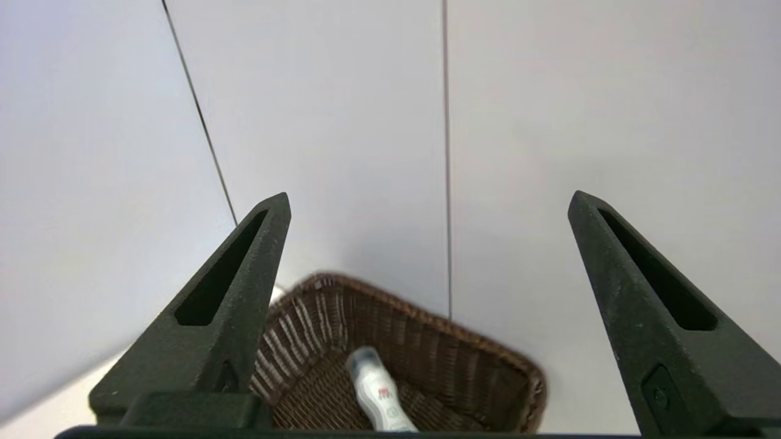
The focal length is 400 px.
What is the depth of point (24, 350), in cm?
46.8
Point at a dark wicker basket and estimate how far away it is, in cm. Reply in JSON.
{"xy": [451, 360], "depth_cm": 41.3}
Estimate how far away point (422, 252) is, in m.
0.398
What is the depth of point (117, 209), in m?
0.496
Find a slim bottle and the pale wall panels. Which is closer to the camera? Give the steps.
Slim bottle: pixel (381, 391), depth: about 40.7 cm
Pale wall panels: pixel (512, 122), depth: about 27.4 cm
Comparison: 27.4 < 40.7
Closer: pale wall panels
